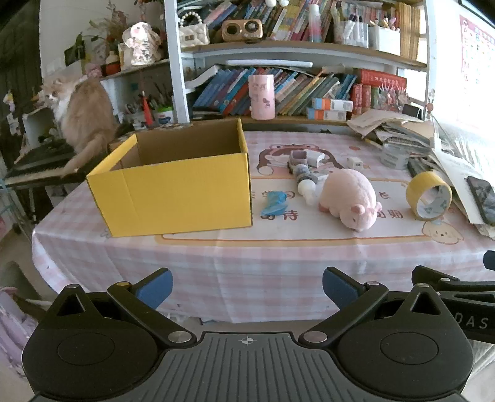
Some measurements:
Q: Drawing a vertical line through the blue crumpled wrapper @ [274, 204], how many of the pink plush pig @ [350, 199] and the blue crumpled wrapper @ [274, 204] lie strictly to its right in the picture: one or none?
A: One.
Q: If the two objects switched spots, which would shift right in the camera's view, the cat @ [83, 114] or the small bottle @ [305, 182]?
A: The cat.
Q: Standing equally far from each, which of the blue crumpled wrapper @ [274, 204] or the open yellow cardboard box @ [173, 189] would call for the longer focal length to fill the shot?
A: The blue crumpled wrapper.
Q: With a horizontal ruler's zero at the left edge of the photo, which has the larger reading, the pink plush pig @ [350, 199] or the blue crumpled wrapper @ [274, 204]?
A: The pink plush pig.
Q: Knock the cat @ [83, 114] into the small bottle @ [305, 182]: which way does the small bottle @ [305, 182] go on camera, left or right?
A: Right.
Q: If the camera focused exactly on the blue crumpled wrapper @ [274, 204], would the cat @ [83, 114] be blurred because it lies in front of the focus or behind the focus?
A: Behind the focus.
